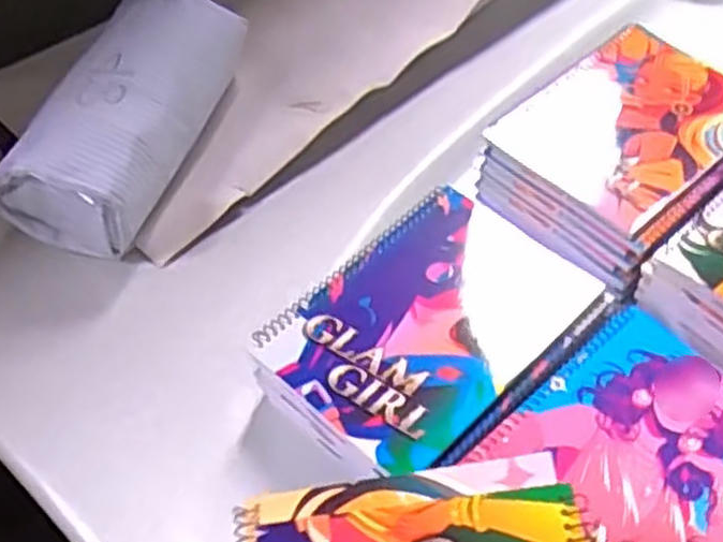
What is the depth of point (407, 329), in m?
0.53
